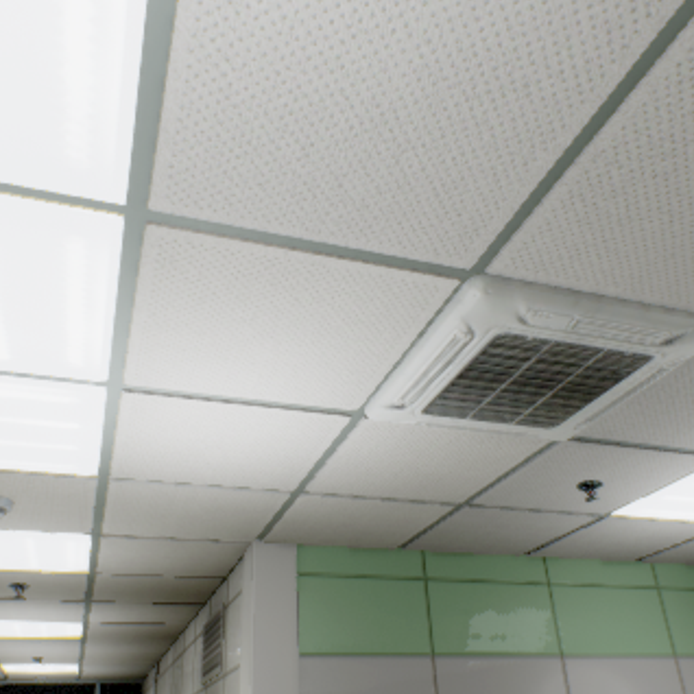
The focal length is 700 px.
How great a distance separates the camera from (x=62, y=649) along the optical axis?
800 cm

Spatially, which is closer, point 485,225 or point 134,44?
point 134,44

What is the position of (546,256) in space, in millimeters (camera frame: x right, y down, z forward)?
(590, -264, 2086)

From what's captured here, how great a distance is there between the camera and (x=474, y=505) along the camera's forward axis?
4106 millimetres

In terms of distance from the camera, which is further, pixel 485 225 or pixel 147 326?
pixel 147 326

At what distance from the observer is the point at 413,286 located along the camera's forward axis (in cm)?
219

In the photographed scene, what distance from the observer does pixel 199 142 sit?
166 centimetres

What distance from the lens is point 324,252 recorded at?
2043 millimetres

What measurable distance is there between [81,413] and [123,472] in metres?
0.66

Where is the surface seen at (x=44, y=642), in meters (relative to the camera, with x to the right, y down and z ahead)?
(-3.34, 3.28, 7.56)

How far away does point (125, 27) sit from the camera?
55.1 inches

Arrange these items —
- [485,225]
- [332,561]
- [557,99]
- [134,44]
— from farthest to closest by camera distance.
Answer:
1. [332,561]
2. [485,225]
3. [557,99]
4. [134,44]

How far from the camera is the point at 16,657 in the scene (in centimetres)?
843

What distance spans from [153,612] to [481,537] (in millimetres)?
3388

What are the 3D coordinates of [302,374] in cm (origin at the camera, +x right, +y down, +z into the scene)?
(-17, 11, 263)

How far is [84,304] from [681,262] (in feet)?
6.06

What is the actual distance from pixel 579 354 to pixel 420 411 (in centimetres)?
67

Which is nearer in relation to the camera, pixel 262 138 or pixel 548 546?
pixel 262 138

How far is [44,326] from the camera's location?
2.28 meters

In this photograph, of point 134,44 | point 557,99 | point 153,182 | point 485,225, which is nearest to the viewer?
point 134,44

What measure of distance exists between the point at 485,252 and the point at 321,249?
483 millimetres

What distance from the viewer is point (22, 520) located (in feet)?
13.0

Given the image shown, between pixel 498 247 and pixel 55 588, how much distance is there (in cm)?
483
